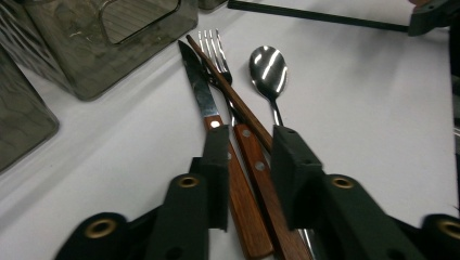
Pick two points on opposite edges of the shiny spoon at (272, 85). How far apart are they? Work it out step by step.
Real span ≈ 2.7 cm
Endpoints: (254, 85), (284, 85)
Span in pixels = 284 − 254 = 30 px
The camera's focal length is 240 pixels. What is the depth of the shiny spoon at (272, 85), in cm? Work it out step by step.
Depth = focal length × real span ÷ span in pixels = 240 × 2.7 ÷ 30 = 21.6 cm
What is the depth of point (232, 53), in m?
0.235
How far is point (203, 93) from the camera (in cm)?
19.1
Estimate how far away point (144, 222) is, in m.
0.065
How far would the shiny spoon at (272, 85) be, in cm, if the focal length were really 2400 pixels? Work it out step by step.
Depth = focal length × real span ÷ span in pixels = 2400 × 2.7 ÷ 30 = 216.0 cm
